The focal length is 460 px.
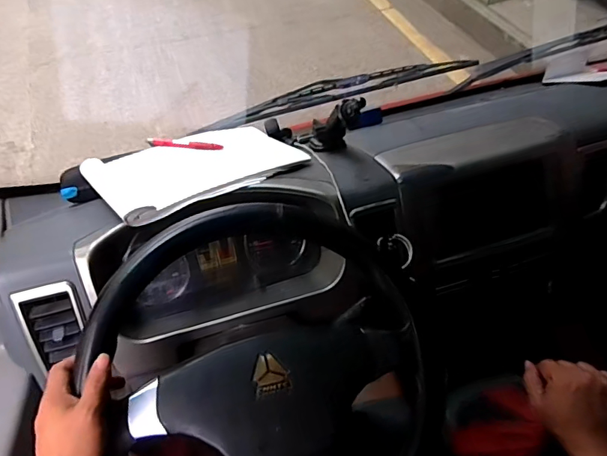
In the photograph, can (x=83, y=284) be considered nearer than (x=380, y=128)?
Yes

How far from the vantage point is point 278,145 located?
2.635ft

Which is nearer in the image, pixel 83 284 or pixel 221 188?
pixel 83 284

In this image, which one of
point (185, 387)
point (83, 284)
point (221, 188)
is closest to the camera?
point (185, 387)

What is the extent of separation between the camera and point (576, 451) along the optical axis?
0.54 m

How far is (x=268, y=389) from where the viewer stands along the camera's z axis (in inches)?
19.41

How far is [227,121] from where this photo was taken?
2.986 feet

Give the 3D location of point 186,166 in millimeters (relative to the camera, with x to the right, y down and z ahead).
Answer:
(-189, -98, 742)

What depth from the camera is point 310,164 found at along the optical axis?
29.52 inches

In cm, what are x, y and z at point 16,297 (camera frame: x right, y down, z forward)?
(-37.9, 9.1, 58.3)

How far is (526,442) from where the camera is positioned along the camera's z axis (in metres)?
0.67

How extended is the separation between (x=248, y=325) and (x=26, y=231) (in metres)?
0.37

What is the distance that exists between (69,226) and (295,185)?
349 mm

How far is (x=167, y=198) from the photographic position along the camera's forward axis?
649 millimetres

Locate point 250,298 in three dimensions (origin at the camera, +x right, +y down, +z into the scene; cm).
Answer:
(-8.7, 11.6, 73.9)

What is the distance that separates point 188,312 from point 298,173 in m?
0.28

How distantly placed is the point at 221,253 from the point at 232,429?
34.6 centimetres

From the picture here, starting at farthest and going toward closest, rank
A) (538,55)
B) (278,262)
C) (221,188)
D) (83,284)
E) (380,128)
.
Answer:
1. (538,55)
2. (380,128)
3. (278,262)
4. (221,188)
5. (83,284)

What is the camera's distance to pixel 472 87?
44.97 inches

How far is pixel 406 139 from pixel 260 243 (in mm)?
345

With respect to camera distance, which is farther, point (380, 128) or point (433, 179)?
point (380, 128)

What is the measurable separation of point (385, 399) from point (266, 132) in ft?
1.64

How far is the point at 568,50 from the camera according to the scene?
115.3cm
